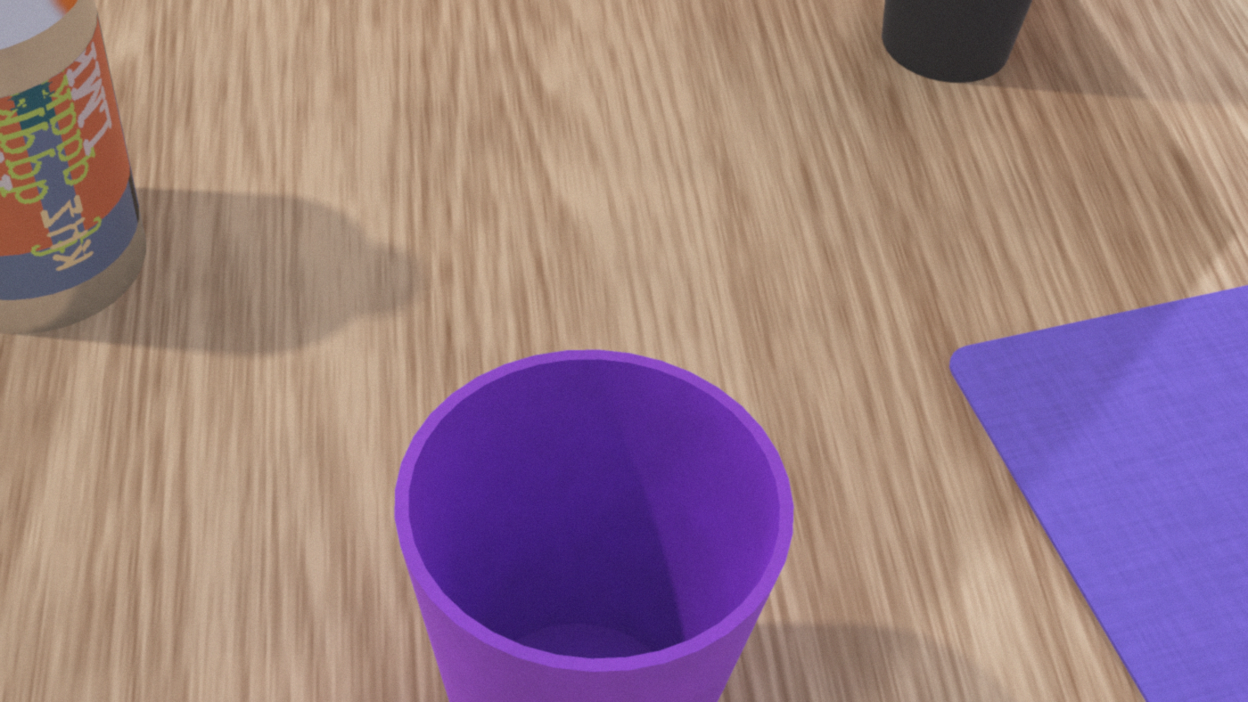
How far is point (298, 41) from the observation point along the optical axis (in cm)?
61.5

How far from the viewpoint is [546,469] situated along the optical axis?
0.410 m

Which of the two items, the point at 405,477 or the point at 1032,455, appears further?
the point at 1032,455

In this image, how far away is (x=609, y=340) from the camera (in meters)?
0.525

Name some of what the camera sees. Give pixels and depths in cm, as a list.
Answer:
- cup (591, 531): 42.7 cm

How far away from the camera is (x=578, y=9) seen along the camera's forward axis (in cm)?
63.7

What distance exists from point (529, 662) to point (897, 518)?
0.179 m

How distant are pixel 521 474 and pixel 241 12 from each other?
0.291 m

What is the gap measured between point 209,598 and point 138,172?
0.575 ft

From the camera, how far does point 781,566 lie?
0.354 metres

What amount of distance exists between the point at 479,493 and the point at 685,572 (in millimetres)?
58

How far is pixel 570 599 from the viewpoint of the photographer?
1.455 ft

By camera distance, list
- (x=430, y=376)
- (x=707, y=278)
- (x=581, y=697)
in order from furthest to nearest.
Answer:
1. (x=707, y=278)
2. (x=430, y=376)
3. (x=581, y=697)

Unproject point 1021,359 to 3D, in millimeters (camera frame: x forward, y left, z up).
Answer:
(527, -125, -3)

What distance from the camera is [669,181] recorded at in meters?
0.575

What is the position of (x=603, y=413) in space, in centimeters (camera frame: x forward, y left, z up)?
(40.1, 0.5, -1.5)

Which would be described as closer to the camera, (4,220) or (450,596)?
(450,596)

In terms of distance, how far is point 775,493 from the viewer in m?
0.369
